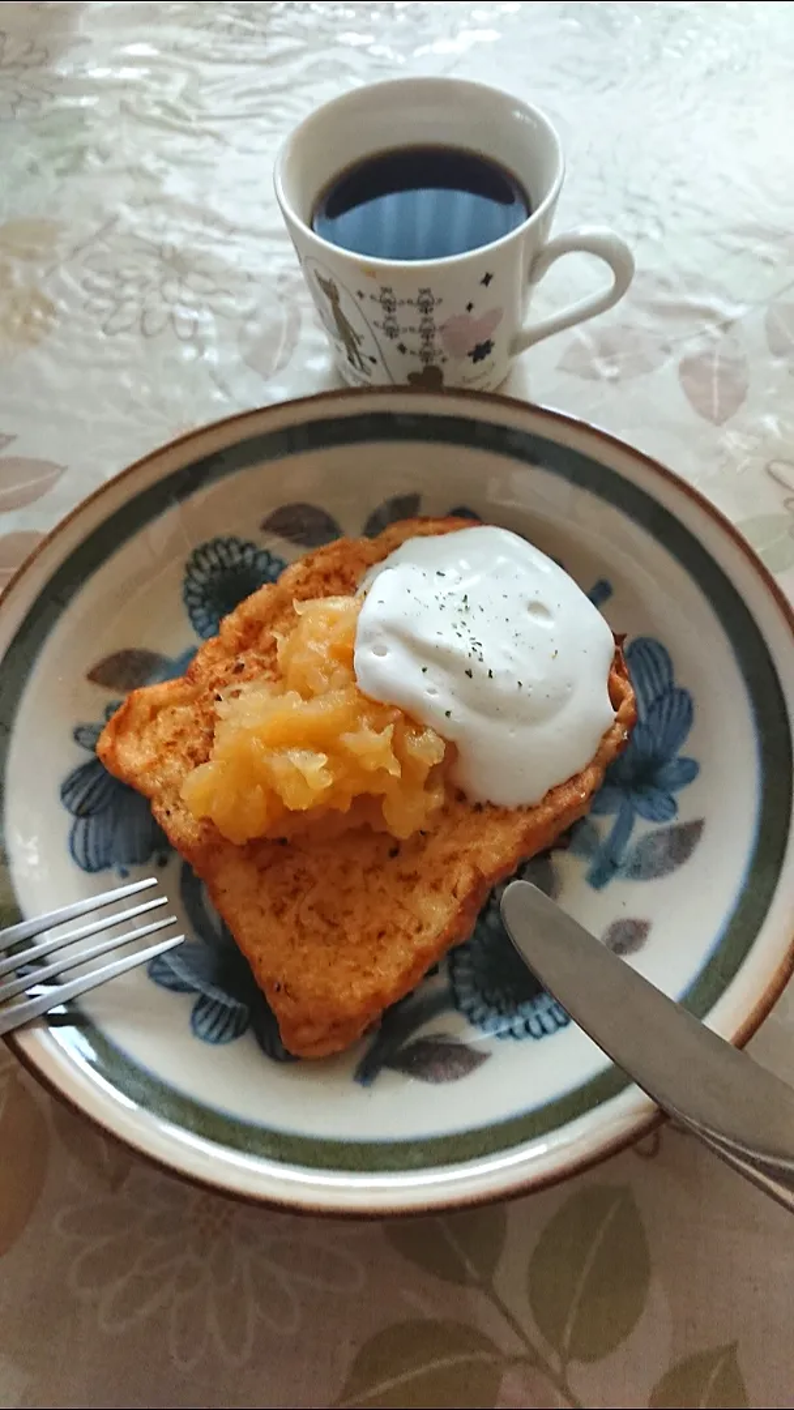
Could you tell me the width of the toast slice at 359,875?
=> 123 millimeters.
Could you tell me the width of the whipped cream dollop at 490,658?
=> 75 millimeters.
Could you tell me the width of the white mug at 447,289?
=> 82 millimeters.
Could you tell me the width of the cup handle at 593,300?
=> 26 millimeters.
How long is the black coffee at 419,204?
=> 65 millimeters.
